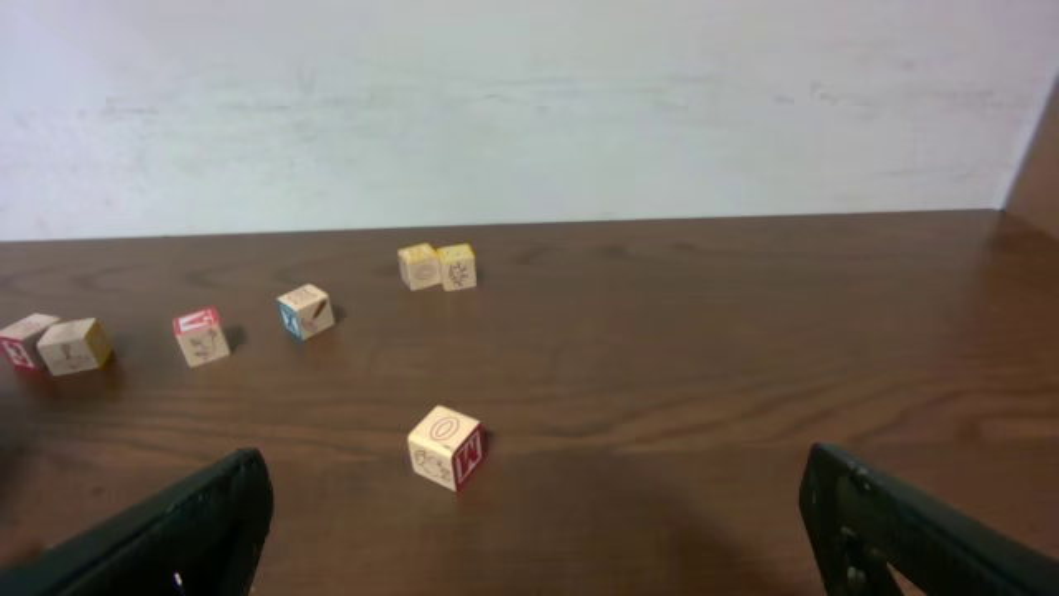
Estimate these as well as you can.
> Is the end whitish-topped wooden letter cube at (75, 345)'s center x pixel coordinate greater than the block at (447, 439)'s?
no
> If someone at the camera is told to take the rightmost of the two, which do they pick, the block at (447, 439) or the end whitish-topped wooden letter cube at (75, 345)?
the block
